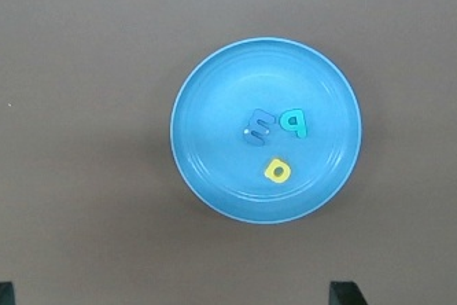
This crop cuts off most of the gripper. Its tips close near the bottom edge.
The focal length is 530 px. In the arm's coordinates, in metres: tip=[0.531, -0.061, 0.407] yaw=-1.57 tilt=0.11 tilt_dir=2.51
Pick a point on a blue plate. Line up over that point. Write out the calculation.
Blue plate: pixel (265, 128)
Going straight down, the gripper lands at: (221, 84)
Error right in the image ≈ 0.046 m
Error up in the image ≈ -0.048 m
Image right, in the arm's axes = (cos(yaw), sin(yaw)) = (cos(-1.57), sin(-1.57)) = (0.001, -1.000)
Image up, in the arm's axes = (-sin(yaw), cos(yaw)) = (1.000, 0.001)
Move = error right · image right + error up · image up = 0.046 · (0.001, -1.000) + (-0.048) · (1.000, 0.001) = (-0.048, -0.046) m
Target = tip + move = (0.531, -0.061) + (-0.048, -0.046) = (0.483, -0.107) m
Length of the move = √((-0.048)² + (-0.046)²) = 0.066 m
Lined up to begin with (within 0.02 m)? 0.066 ≥ 0.02, so no
